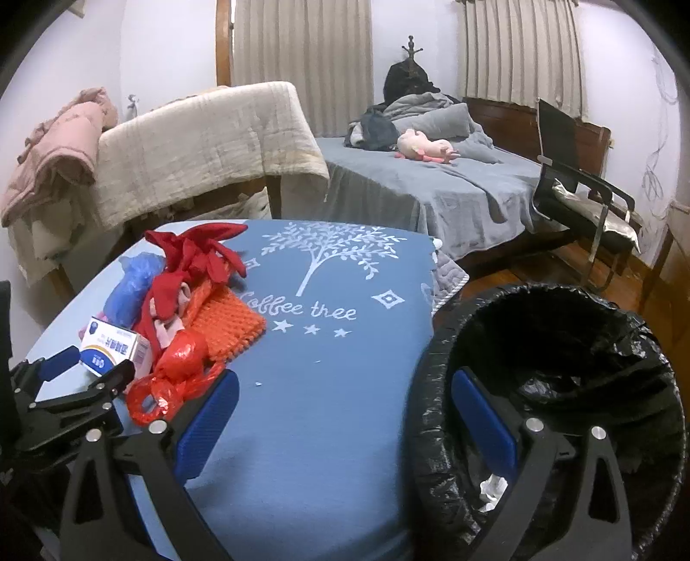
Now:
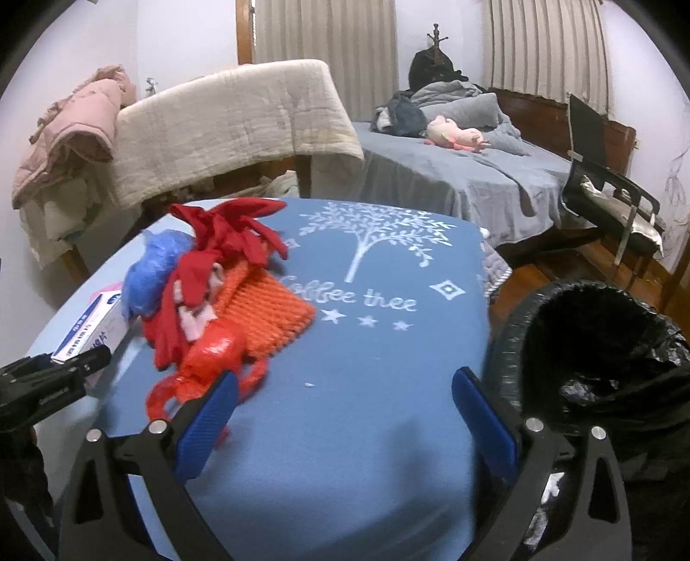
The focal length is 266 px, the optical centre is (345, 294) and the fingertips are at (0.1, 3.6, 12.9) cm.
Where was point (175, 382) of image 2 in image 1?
[150, 382]
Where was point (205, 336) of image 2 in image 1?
[173, 343]
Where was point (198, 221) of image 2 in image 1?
[170, 245]
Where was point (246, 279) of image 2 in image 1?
[210, 296]
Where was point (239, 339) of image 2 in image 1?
[200, 346]
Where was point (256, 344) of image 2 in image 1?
[216, 350]
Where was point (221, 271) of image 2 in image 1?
[188, 289]
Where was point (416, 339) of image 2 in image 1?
[356, 345]
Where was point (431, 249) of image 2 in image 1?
[379, 262]
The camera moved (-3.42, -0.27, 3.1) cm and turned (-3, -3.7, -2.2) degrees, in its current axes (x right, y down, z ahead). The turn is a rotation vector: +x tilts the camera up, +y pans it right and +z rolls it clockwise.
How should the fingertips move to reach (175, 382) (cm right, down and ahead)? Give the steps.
Same point in image 1: (150, 382)
Lens distortion: too large to triangulate
Depth by eye ≈ 13.7 cm
Right of the camera ≈ -10.8 cm
Down from the camera ≈ 5.6 cm
Offset = (right, down, depth) - fingertips = (-10.8, 5.6, 13.7) - (0.1, 3.6, 12.9) = (-10.9, 2.0, 0.8) cm
Between the fingers? no
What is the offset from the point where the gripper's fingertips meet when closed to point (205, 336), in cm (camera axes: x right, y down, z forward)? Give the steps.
Same point in image 1: (173, 343)
Lens distortion: too large to triangulate
Depth by eye ≈ 15.8 cm
Right of the camera ≈ -9.3 cm
Down from the camera ≈ 2.8 cm
Offset = (right, down, depth) - fingertips = (-9.3, 2.8, 15.8) - (0.1, 3.6, 12.9) = (-9.4, -0.8, 2.9) cm
Between the fingers? no
